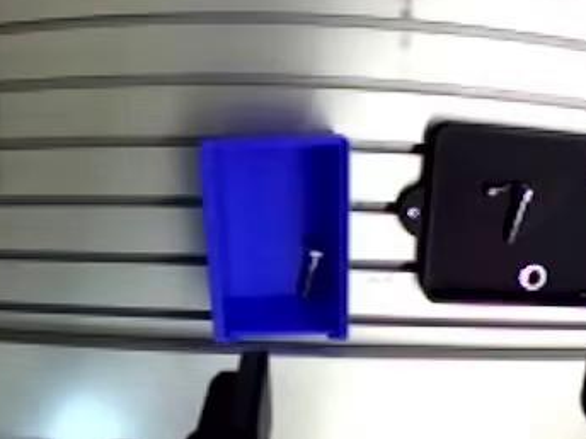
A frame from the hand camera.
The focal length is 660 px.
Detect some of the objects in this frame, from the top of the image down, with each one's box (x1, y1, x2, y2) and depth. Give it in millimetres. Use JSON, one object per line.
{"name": "blue plastic bin", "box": [201, 134, 349, 342], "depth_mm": 528}
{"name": "metal ring", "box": [518, 264, 549, 291], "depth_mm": 548}

